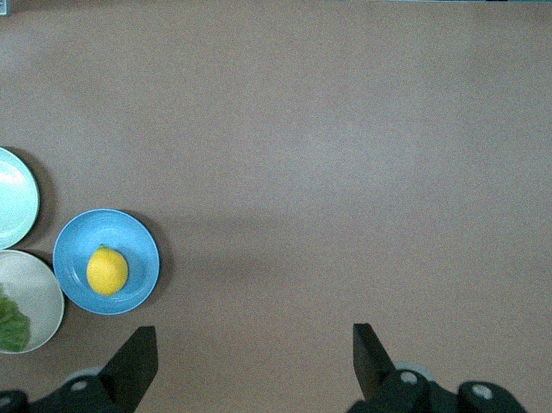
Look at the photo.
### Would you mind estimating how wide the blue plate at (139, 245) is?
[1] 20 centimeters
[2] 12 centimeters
[1]

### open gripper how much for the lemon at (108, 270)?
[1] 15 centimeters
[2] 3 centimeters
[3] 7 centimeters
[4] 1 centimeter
[3]

